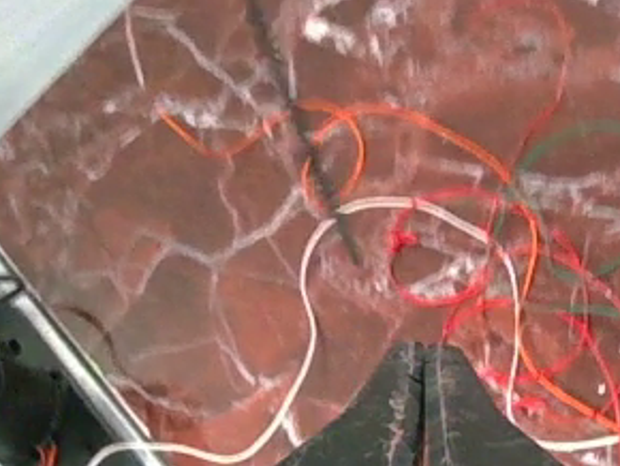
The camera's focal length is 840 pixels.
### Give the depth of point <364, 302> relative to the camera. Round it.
Depth: 52cm.

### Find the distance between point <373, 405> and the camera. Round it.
Maybe 11cm.

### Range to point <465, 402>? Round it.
The camera is 11cm from point <465, 402>.

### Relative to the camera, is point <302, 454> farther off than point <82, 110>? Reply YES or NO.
NO

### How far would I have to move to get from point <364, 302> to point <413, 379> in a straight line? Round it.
Looks like 41cm.

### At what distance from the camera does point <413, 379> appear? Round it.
Depth: 12cm.

